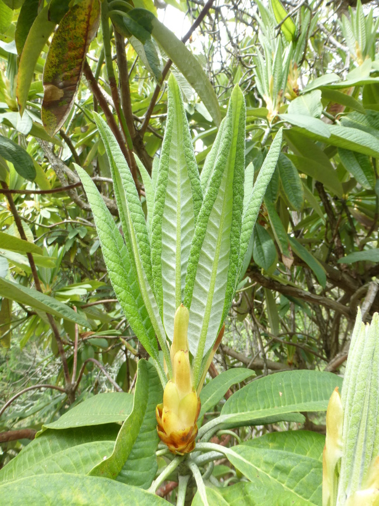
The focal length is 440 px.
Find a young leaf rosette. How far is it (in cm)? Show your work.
Pixel: (182, 251)
Edges: (169, 448), (175, 81)
Size in the image = sqrt((175 - 169)**2 + (448 - 81)**2) = 367 px
True size ~ 20.3 cm
Distance = focal length * true size / size in the image = 440 * 20.3 / 367 = 24.3 cm
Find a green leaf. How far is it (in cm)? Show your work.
Pixel: (216, 237)
Edges: (196, 380), (238, 89)
Size in the image = sqrt((238 - 196)**2 + (380 - 89)**2) = 294 px
True size ~ 15.8 cm
Distance = focal length * true size / size in the image = 440 * 15.8 / 294 = 23.6 cm
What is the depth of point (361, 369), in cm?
17.9
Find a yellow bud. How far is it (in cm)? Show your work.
Pixel: (180, 331)
Edges: (172, 361), (182, 304)
Size in the image = sqrt((182 - 172)**2 + (361 - 304)**2) = 58 px
True size ~ 2.9 cm
Distance = focal length * true size / size in the image = 440 * 2.9 / 58 = 22.0 cm
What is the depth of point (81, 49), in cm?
30.8
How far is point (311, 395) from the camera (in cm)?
25.8
